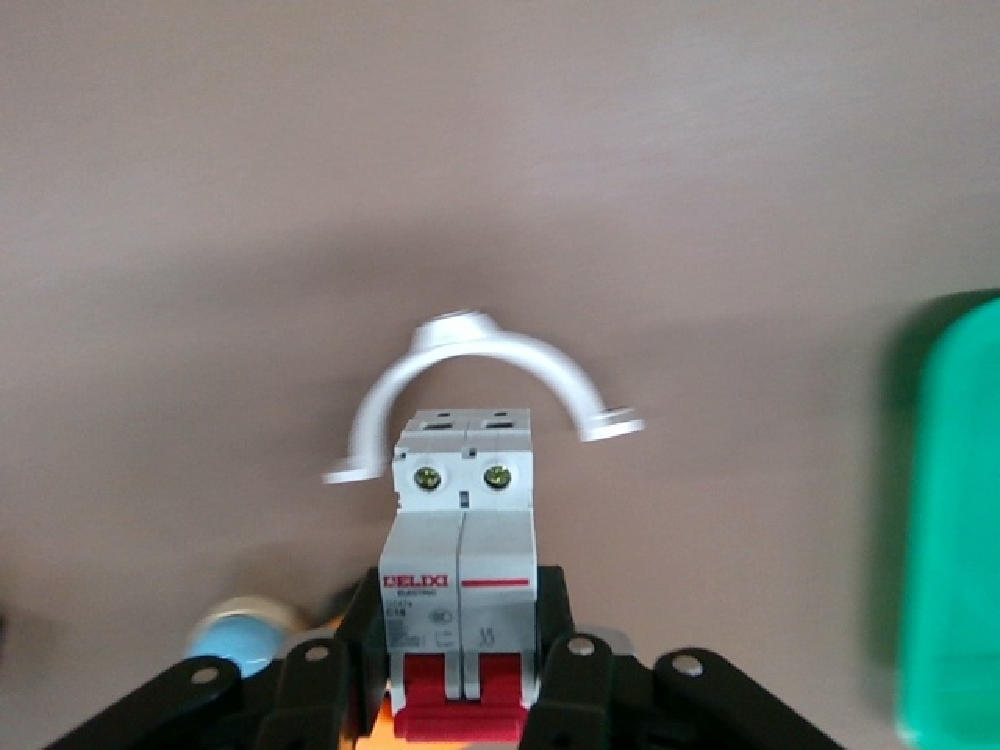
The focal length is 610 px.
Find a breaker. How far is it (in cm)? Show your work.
Pixel: (460, 555)
Edges: (380, 573), (536, 573)
Size in pixels = 536 - 380 = 156 px
True size ≈ 3.6 cm
Distance from the camera = focal length * true size / size in pixels = 610 * 3.6 / 156 = 14.1 cm
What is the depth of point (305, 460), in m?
0.323
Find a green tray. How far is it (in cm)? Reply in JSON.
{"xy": [949, 649], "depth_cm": 34.5}
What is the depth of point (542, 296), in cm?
29.3
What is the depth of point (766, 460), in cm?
31.4
